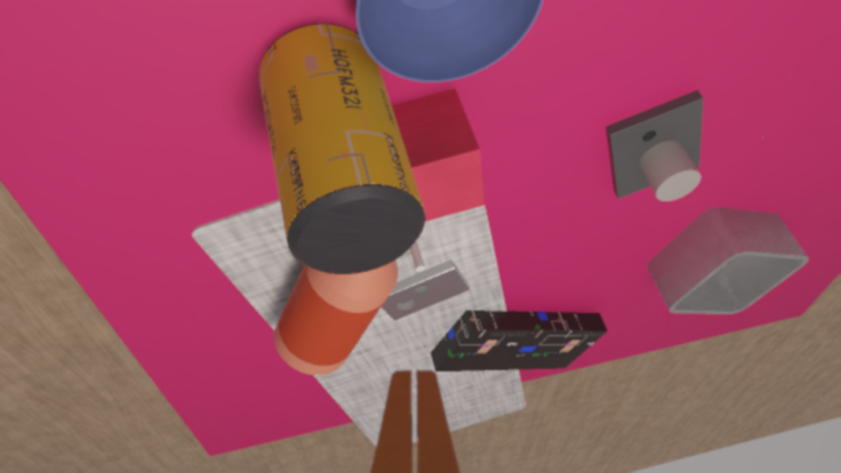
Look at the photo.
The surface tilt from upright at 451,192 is 90 degrees.
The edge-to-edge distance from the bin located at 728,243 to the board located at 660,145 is 3.5 in.
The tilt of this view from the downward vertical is 56 degrees.
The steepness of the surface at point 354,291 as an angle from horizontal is 36 degrees.
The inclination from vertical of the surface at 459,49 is 31 degrees.
